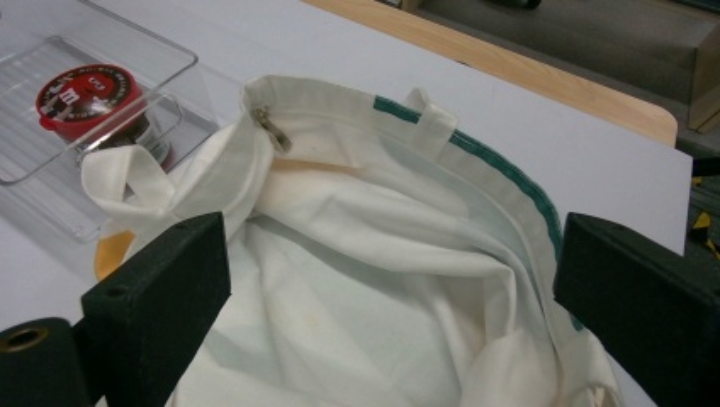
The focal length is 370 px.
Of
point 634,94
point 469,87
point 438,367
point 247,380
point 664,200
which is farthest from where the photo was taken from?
point 634,94

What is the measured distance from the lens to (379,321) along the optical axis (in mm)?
258

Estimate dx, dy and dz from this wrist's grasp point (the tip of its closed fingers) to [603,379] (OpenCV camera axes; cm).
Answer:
(10.4, 7.5, 5.7)

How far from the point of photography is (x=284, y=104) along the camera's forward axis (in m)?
0.253

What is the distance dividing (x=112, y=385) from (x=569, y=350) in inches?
8.13

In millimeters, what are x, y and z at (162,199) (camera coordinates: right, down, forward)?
(-136, -3, 254)

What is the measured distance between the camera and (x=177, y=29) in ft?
1.428

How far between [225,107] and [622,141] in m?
0.400

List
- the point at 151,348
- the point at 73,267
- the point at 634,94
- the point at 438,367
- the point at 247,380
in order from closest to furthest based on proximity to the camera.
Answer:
the point at 151,348 < the point at 247,380 < the point at 438,367 < the point at 73,267 < the point at 634,94

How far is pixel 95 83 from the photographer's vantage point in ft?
0.856

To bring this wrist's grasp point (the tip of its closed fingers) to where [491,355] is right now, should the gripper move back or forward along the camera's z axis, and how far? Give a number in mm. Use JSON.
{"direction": "forward", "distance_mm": 89}

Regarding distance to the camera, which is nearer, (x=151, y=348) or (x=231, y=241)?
(x=151, y=348)

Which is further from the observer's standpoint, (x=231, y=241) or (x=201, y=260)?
(x=231, y=241)

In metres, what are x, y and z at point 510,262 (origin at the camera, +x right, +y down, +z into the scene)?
(0.093, 0.036, 0.226)

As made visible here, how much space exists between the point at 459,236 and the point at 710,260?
46.98 inches

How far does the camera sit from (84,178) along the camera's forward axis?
0.672ft

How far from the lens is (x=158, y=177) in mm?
258

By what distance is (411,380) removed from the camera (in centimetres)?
23.8

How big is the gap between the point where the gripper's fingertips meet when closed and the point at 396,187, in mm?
167

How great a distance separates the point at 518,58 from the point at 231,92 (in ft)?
1.165

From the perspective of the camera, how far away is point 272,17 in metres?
0.459

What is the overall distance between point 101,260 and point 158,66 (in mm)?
246

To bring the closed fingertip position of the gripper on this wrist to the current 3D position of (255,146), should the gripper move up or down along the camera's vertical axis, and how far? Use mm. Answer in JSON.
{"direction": "up", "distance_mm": 43}

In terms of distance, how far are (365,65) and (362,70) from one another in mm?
10

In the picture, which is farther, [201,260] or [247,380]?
[247,380]

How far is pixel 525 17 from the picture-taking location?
1.613 m

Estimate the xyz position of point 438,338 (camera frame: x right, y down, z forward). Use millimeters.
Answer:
(55, 93, 253)
